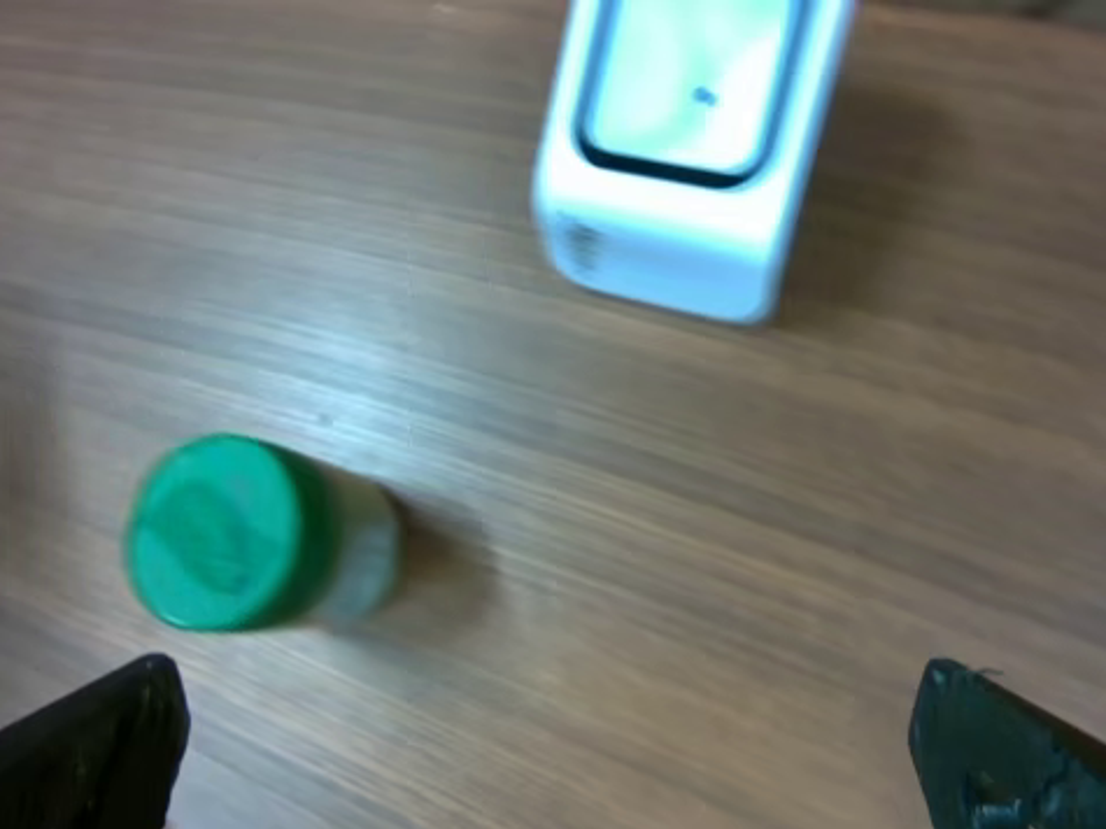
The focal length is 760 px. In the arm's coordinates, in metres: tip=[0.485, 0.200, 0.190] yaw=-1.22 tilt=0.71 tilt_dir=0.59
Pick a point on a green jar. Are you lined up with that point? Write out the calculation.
Green jar: pixel (264, 534)
Where the gripper would land if lowered vertically: (656, 642)
Offset right in the image ≈ -0.118 m
Offset up in the image ≈ 0.033 m
Image right, in the arm's axes = (cos(yaw), sin(yaw)) = (cos(-1.22), sin(-1.22)) = (0.344, -0.939)
Image up, in the arm's axes = (-sin(yaw), cos(yaw)) = (0.939, 0.344)
Move = offset right × image right + offset up × image up = -0.118 × (0.344, -0.939) + 0.033 × (0.939, 0.344) = (-0.010, 0.122) m
New position = tip + move = (0.485, 0.200) + (-0.010, 0.122) = (0.475, 0.322) m
Distance to move = √((-0.010)² + 0.122²) = 0.122 m
Lined up (within 0.02 m)? 0.122 ≥ 0.02, so no
